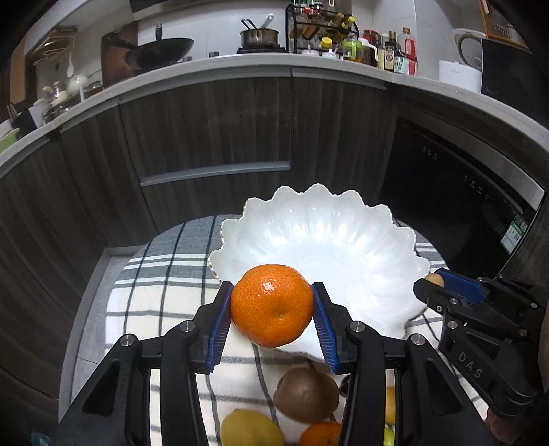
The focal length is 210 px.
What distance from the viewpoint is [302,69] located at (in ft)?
1.678

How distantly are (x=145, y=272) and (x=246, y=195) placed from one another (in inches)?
22.00

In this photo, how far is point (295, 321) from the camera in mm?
92

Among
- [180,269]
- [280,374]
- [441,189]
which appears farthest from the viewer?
[441,189]

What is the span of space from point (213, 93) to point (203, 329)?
687mm

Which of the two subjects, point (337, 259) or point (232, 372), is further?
point (337, 259)

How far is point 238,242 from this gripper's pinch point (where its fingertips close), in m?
0.173

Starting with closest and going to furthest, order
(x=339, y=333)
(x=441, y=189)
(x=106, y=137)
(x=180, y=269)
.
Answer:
(x=339, y=333) → (x=180, y=269) → (x=441, y=189) → (x=106, y=137)

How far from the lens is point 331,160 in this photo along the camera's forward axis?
0.747 metres

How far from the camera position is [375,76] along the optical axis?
50.8 cm

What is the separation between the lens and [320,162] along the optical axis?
746mm

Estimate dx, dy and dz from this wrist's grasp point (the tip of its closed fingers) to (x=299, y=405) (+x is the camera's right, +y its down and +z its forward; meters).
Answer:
(0.025, 0.116, 0.008)

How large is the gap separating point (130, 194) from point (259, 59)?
702 millimetres

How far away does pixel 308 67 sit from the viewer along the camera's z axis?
0.506 metres

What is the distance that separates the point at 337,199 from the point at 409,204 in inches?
18.97

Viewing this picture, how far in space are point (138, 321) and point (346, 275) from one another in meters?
0.312

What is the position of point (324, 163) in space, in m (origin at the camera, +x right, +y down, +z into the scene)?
(0.200, -0.264, 0.753)

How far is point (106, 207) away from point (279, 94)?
0.848m

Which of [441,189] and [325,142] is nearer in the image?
[441,189]

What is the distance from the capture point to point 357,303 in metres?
0.258

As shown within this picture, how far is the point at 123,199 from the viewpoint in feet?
2.377

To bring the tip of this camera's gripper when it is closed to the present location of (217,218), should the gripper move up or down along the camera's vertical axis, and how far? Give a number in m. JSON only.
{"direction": "up", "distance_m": 0.064}

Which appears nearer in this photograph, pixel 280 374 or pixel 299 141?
pixel 280 374

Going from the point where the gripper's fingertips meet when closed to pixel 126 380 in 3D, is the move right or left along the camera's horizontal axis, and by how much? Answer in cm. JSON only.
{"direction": "left", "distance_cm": 4.3}

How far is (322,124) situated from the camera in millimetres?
649

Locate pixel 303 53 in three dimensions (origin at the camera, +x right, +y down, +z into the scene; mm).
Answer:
(137, -778, 654)

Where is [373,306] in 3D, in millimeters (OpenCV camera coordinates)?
(137, 98, 249)
